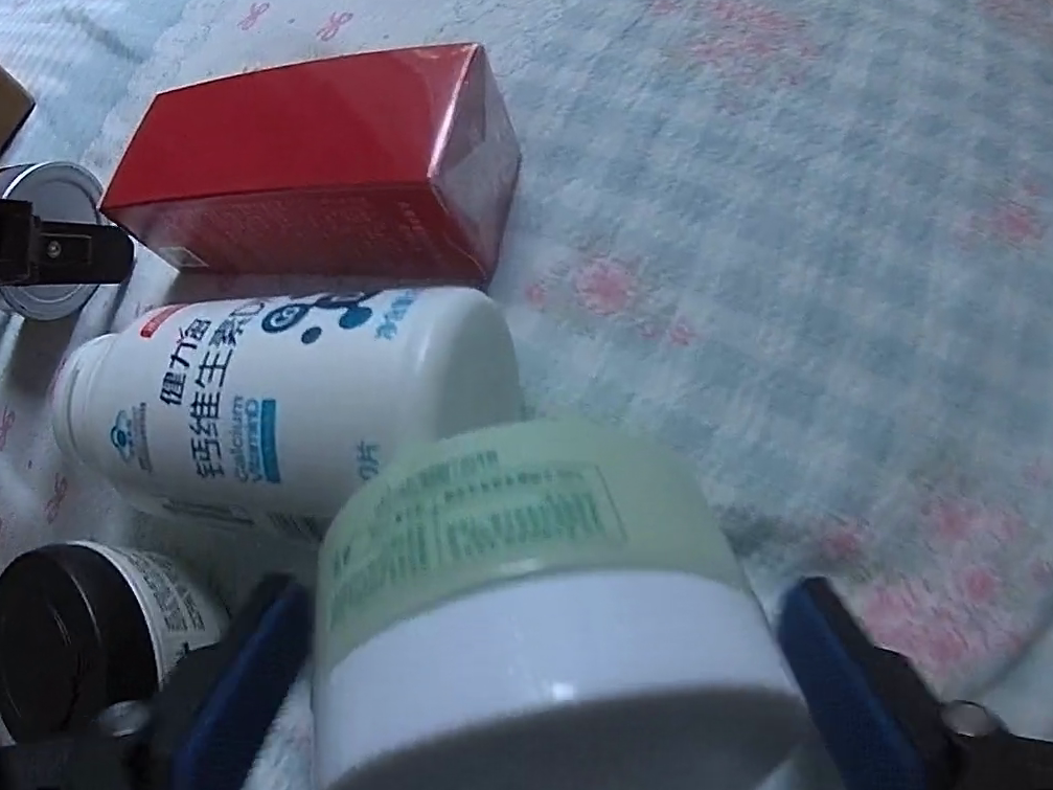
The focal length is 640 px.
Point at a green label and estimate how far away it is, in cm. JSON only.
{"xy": [519, 500], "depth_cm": 7.3}
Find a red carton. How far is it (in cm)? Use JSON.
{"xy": [385, 160], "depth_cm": 11.4}
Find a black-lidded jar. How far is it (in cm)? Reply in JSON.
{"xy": [89, 623], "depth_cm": 9.4}
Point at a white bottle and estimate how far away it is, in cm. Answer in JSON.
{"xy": [223, 410], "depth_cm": 9.6}
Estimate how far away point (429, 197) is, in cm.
11.5
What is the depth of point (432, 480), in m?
0.08
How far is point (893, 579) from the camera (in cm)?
10.8
